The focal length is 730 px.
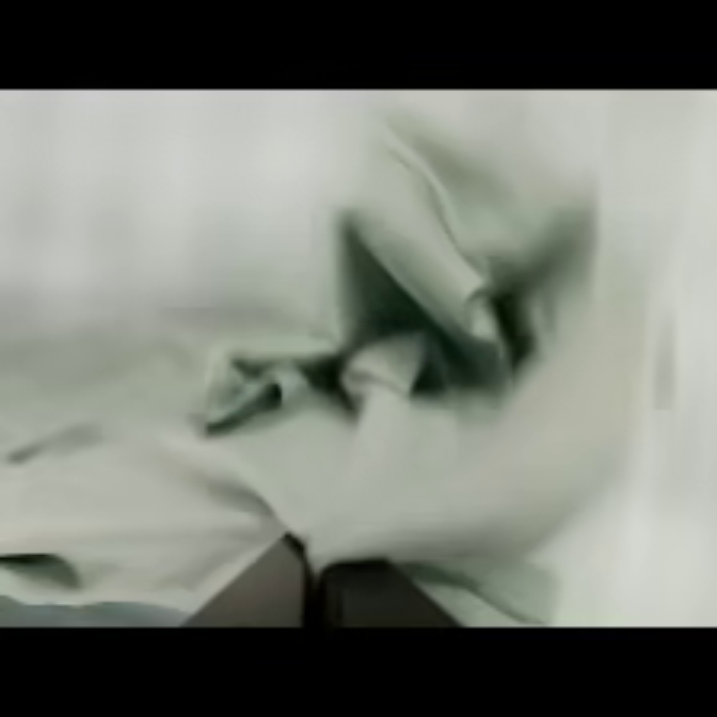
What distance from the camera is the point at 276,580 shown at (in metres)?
0.151

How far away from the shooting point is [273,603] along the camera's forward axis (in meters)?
0.140

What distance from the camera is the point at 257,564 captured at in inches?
6.31
